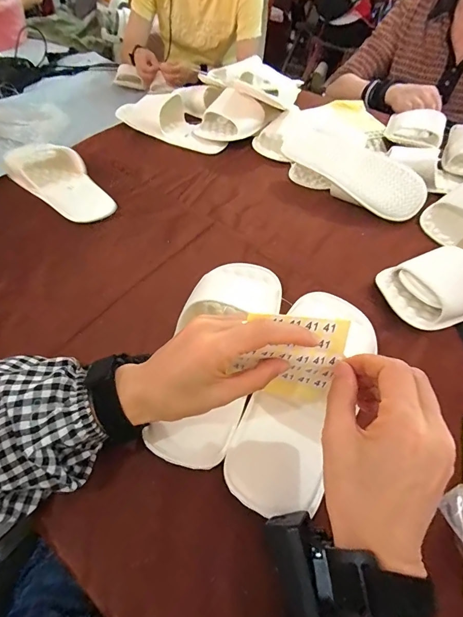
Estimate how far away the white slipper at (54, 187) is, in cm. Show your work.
Opposite edges: (17, 148), (112, 214)
Physical span across the view ≈ 18.5 cm
Span in pixels = sqrt((112 - 17)^2 + (214 - 148)^2) = 116 px
Focal length ≈ 350 px
Depth = focal length * physical span / span in pixels = 350 * 18.5 / 116 = 55.8 cm
